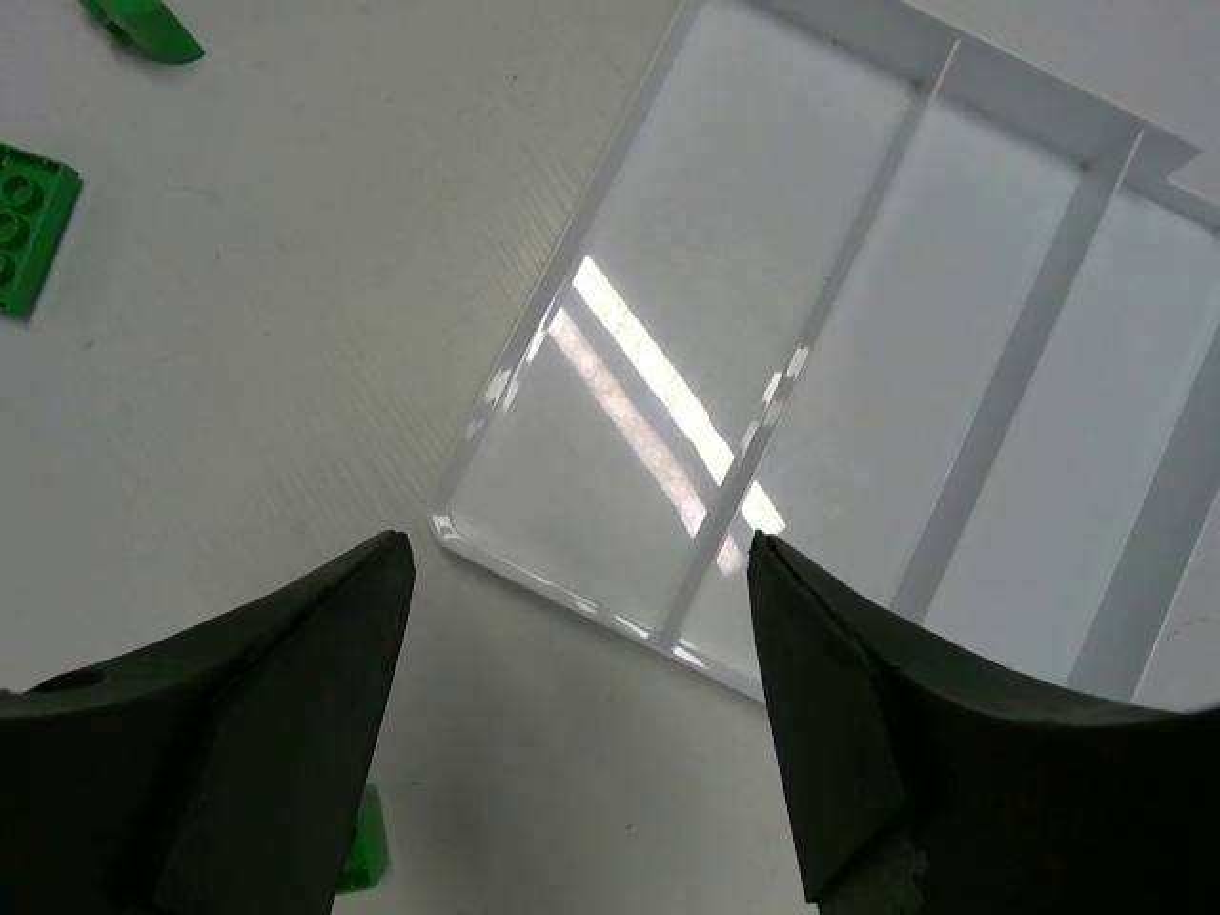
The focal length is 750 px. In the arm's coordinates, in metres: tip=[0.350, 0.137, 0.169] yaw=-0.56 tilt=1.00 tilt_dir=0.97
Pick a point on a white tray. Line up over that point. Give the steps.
White tray: pixel (874, 305)
Spot straight below the gripper: (575, 550)
Gap right in the image ≈ 0.124 m
Gap up in the image ≈ 0.102 m
Image right, in the arm's axes = (cos(yaw), sin(yaw)) = (cos(-0.56), sin(-0.56)) = (0.847, -0.531)
Image up, in the arm's axes = (-sin(yaw), cos(yaw)) = (0.531, 0.847)
Move = gap right × image right + gap up × image up = 0.124 × (0.847, -0.531) + 0.102 × (0.531, 0.847) = (0.159, 0.021) m
Target = tip + move = (0.350, 0.137) + (0.159, 0.021) = (0.509, 0.158) m
Distance to move = √(0.159² + 0.021²) = 0.160 m
Lined up already (within 0.02 m)? 0.160 ≥ 0.02, so no
